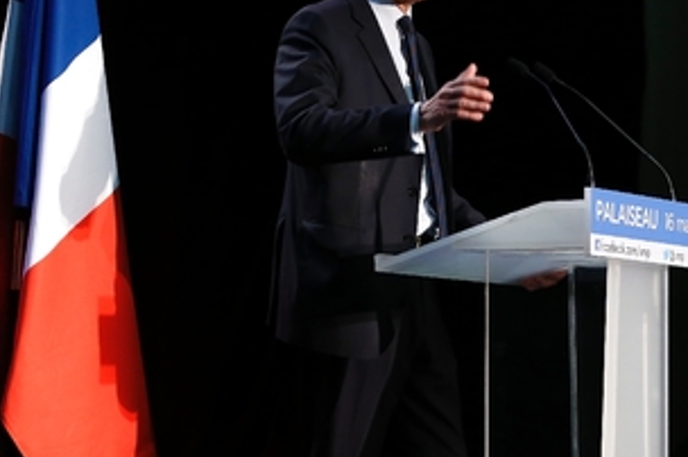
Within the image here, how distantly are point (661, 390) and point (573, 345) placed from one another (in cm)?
19

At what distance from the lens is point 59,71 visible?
280 inches

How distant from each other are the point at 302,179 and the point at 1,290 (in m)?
0.68

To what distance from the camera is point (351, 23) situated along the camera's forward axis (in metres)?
6.94

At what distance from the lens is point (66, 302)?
7.14m

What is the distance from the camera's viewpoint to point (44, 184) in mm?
7045

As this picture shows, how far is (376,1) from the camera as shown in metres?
7.02

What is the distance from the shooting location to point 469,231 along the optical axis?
19.7 feet

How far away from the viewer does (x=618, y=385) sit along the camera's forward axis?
6.15 meters

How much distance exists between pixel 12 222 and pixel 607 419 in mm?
1519

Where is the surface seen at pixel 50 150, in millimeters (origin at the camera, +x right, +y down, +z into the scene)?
(-507, -135, 7077)

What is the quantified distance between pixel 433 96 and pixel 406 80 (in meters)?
0.31

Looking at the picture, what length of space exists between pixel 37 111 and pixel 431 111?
44.5 inches

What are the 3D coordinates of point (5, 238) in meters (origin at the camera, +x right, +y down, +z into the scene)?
(-0.60, 0.02, 7.24)

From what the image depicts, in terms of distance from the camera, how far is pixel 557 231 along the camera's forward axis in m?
5.93

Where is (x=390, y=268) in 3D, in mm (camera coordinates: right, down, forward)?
(73, 62, 6398)

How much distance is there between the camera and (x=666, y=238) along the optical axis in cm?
617

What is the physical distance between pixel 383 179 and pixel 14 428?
30.7 inches
